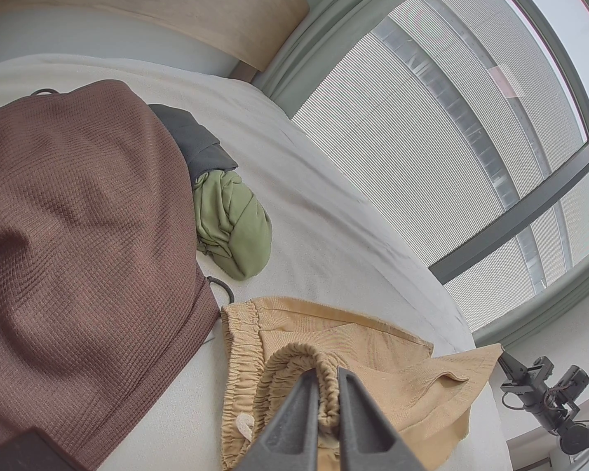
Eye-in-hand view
Question: What's the range from the camera to the surface at (471, 154)? Use centimetres. Answer in a sentence.
Answer: I'd estimate 93.7 cm.

Question: How far into the scene is the surface at (261, 178), counting from the camera? Use centimetres. Answer in a sentence.
Answer: The camera is 38.9 cm from the surface at (261, 178).

Question: the depth at the surface at (363, 169)? Use centimetres. Tell me briefly.
Answer: Maybe 114.1 cm.

Question: Estimate the true distance between the surface at (462, 347) and the surface at (471, 154). Use centimetres. Tell me briefly.
Answer: approx 103.9 cm

Question: How far does the surface at (408, 141) lie from the point of view of this shot? Use centimetres. Tell me briefly.
Answer: Looks like 101.3 cm.

Question: Depth to the surface at (462, 347), please. Use centimetres. Answer in a sentence.
Answer: I'd say 63.9 cm.

Question: How far back from the lens is the surface at (236, 209)? Use centimetres. Answer in a sentence.
Answer: It's 22.5 cm away.

